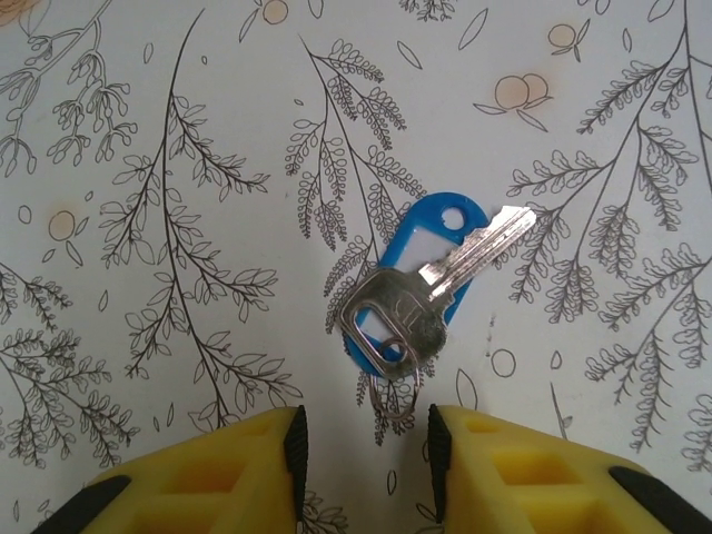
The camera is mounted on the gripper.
In camera coordinates, the counter located at (x=167, y=134) has a depth of 12.7 cm.
Seen from the camera, the blue plastic tag located at (x=437, y=204) lies at a depth of 10.9 cm.
The image puts point (x=642, y=168) at a depth of 10.4 cm.
Measured from the camera, point (x=626, y=206) is 10.3 cm away.
Along the camera's viewing axis, point (x=114, y=211) is 12.5 cm out.
